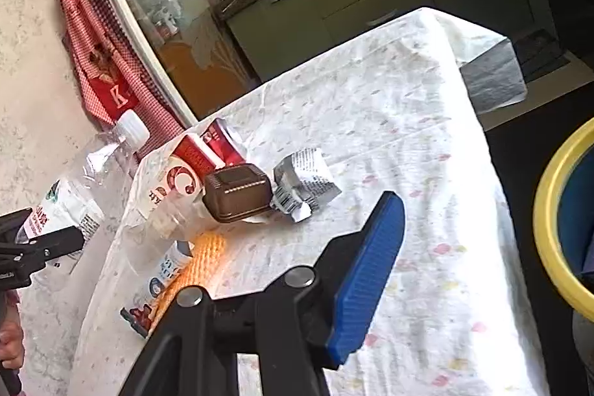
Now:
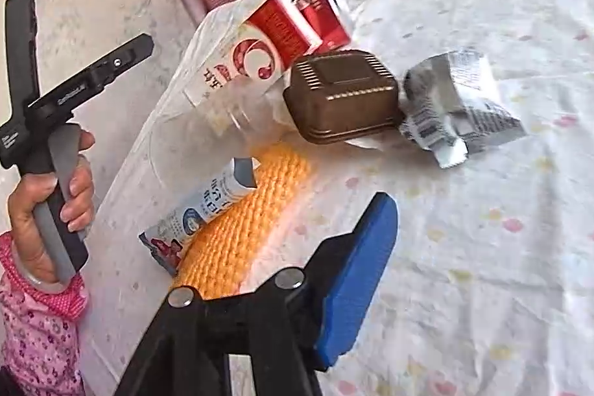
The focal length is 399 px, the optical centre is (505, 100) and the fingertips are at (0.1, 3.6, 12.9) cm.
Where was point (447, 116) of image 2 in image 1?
[293, 189]
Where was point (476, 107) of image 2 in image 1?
[308, 180]
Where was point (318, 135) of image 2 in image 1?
[225, 218]
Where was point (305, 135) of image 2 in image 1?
[218, 219]
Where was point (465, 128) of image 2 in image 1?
[306, 195]
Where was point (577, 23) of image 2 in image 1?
[382, 113]
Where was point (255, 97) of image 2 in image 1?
[186, 206]
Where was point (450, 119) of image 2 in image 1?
[295, 191]
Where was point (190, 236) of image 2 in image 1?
[156, 298]
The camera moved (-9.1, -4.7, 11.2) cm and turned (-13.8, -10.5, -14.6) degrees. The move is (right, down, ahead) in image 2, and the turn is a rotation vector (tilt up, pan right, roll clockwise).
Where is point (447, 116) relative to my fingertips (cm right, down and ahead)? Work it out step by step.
Match in image 1: (293, 189)
Lens distortion: too large to triangulate
Depth ≈ 20.5 cm
Right of the camera = (x − centre x) × depth / focal length = (447 − 505) × 20.5 / 399 = -3.0 cm
Down from the camera = (y − centre y) × depth / focal length = (116 − 100) × 20.5 / 399 = 0.8 cm
From the fingertips = (right, down, depth) − fingertips = (-3.0, 0.8, 20.5) − (0.1, 3.6, 12.9) = (-3.1, -2.8, 7.6) cm
Between the fingers? no
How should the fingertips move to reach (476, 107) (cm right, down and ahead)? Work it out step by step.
Match in image 1: (308, 180)
Lens distortion: too large to triangulate
Depth ≈ 20.5 cm
Right of the camera = (x − centre x) × depth / focal length = (476 − 505) × 20.5 / 399 = -1.5 cm
Down from the camera = (y − centre y) × depth / focal length = (107 − 100) × 20.5 / 399 = 0.4 cm
From the fingertips = (right, down, depth) − fingertips = (-1.5, 0.4, 20.5) − (0.1, 3.6, 12.9) = (-1.6, -3.2, 7.6) cm
Between the fingers? no
